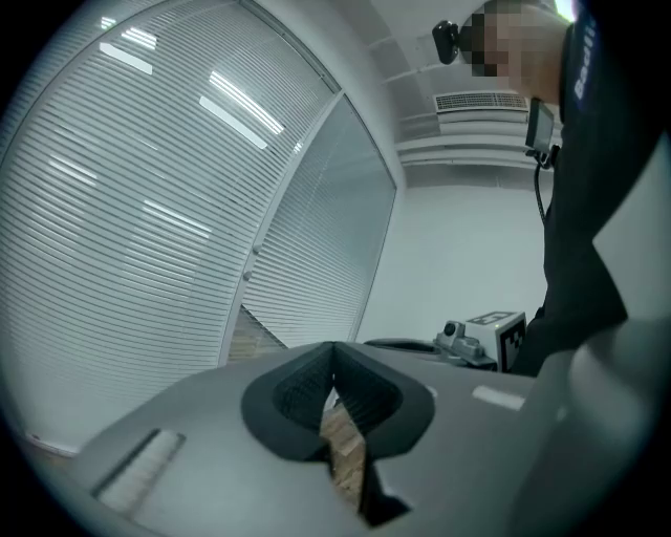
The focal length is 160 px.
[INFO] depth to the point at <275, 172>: 523mm
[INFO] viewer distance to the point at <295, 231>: 673mm
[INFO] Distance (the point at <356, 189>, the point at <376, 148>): 486mm
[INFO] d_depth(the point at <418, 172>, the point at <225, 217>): 1078mm
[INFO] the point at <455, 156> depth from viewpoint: 1090mm
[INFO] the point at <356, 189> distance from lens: 952mm
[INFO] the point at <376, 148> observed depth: 1055mm
